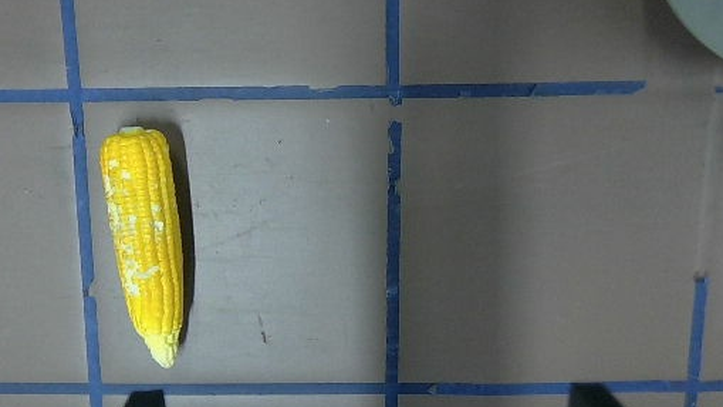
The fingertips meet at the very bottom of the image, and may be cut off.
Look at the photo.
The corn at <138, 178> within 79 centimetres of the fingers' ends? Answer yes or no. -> Yes
